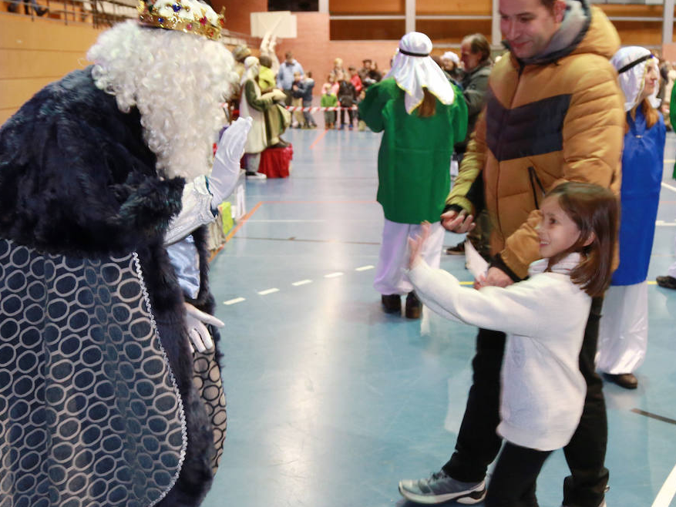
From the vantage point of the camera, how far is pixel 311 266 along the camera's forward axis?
6.93m

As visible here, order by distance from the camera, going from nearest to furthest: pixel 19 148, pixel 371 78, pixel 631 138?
pixel 19 148, pixel 631 138, pixel 371 78

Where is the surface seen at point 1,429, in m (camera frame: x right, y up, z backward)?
(-0.82, -0.43, -2.03)

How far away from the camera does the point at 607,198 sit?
2.19 metres

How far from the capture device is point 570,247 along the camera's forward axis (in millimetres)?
2226

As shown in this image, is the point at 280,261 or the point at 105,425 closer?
the point at 105,425

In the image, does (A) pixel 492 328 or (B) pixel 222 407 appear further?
(B) pixel 222 407

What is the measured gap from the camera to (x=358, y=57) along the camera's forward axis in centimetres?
3019

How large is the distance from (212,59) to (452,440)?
213 centimetres

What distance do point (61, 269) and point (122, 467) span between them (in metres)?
0.55

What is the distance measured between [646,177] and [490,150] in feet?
5.19

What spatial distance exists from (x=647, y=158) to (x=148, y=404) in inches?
113

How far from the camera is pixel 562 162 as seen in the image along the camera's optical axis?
2.49 metres

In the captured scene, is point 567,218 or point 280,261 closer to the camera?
point 567,218

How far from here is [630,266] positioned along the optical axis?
13.4 ft

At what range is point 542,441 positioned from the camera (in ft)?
7.51

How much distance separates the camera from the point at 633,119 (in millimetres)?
4025

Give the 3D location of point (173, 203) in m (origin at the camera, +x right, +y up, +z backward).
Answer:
(-0.41, 0.13, -2.10)

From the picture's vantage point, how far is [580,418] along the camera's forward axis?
259 centimetres

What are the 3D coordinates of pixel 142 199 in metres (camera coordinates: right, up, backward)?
(-0.47, 0.13, -2.02)

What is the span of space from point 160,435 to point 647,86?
3091 millimetres

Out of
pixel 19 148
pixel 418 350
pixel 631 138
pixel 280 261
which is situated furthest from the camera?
pixel 280 261

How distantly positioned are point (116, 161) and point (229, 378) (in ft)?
8.28
